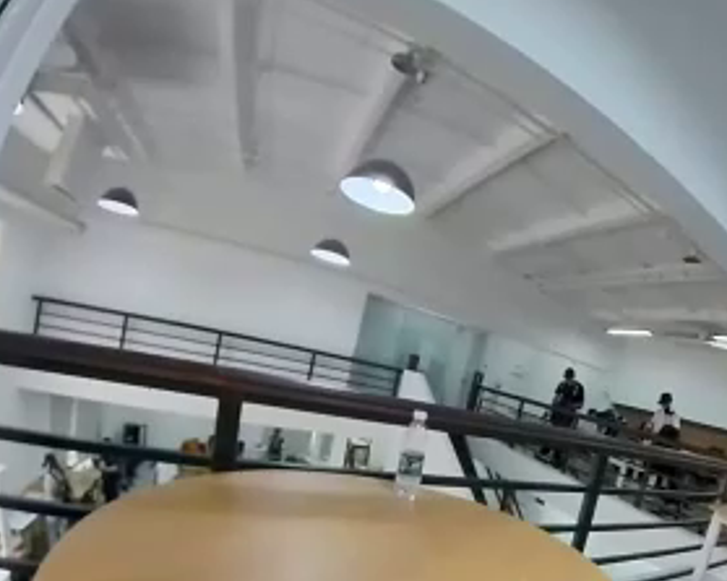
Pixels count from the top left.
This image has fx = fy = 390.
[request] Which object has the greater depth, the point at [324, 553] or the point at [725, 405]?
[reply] the point at [725, 405]
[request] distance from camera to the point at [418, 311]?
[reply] 7.41 metres
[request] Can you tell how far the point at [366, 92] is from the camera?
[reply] 4.36 metres
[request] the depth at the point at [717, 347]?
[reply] 4.84 metres
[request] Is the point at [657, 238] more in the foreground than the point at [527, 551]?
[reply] no
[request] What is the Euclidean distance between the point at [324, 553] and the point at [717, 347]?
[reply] 7.26 metres
